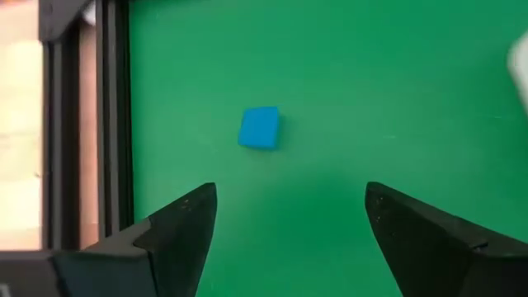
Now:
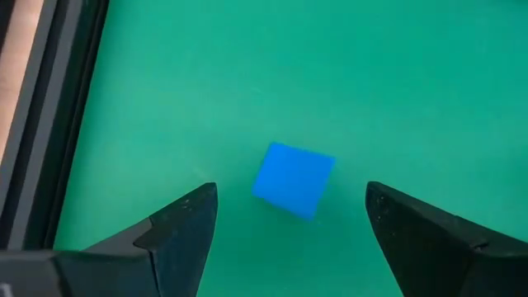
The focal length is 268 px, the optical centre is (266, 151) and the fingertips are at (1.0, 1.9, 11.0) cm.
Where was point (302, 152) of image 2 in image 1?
[262, 108]
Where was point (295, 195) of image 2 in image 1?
[262, 135]
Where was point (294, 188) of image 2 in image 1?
[260, 131]
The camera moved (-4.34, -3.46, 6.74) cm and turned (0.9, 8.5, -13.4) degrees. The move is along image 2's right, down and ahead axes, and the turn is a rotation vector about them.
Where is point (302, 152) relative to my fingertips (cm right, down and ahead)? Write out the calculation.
Same point in image 1: (262, 108)
Lens distortion: small
Corrected for the turn = (262, 108) rotated by (-0.9, -8.5, 13.4) degrees = (232, 107)
Disparity in x = 232 - 302 = -70 px
Pixels from centre = 232 - 266 = -34 px
Depth = (focal length * move right - pixels from centre * move ahead) / disparity = (268 * (-4.34) - (-34) * 6.74) / (-70) = (-1163.12 - (-229.16)) / (-70) = -933.96 / (-70) = 13.3 cm
Right of the camera = (x - centre x) * depth / focal length = (302 - 266) * 13.3 / 268 = 1.8 cm
Down from the camera = (y - centre y) * depth / focal length = (152 - 151) * 13.3 / 268 = 0.0 cm
Offset = (right, down, depth) - fingertips = (1.8, 0.0, 13.3) - (1.0, 1.9, 11.0) = (0.8, -1.9, 2.3) cm
Between the fingers? no
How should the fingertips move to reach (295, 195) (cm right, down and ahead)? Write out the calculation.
Same point in image 1: (262, 135)
Lens distortion: small
Corrected for the turn = (262, 135) rotated by (-0.9, -8.5, 13.4) degrees = (226, 134)
Disparity in x = 226 - 295 = -69 px
Pixels from centre = 226 - 266 = -40 px
Depth = (focal length * move right - pixels from centre * move ahead) / disparity = (268 * (-4.34) - (-40) * 6.74) / (-69) = (-1163.12 - (-269.6)) / (-69) = -893.52 / (-69) = 12.9 cm
Right of the camera = (x - centre x) * depth / focal length = (295 - 266) * 12.9 / 268 = 1.4 cm
Down from the camera = (y - centre y) * depth / focal length = (195 - 151) * 12.9 / 268 = 2.1 cm
Offset = (right, down, depth) - fingertips = (1.4, 2.1, 12.9) - (1.0, 1.9, 11.0) = (0.4, 0.2, 1.9) cm
Between the fingers? no
